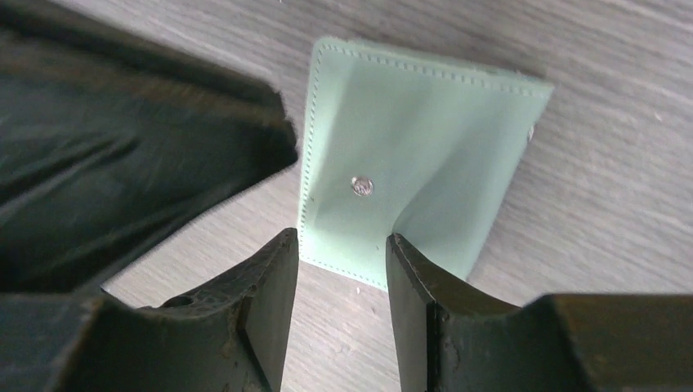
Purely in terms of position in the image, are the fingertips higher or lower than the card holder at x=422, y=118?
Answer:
lower
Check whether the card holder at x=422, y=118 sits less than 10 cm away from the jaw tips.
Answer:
yes
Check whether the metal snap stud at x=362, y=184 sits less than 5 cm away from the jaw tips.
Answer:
yes
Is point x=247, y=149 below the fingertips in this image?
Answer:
no
